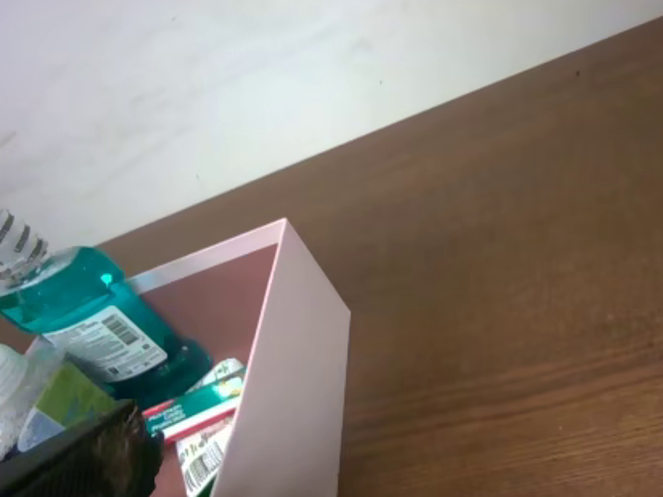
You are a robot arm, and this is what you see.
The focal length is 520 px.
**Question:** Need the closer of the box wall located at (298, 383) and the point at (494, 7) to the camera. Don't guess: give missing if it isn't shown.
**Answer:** box wall located at (298, 383)

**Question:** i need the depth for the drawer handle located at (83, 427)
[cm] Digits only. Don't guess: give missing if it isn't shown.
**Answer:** missing

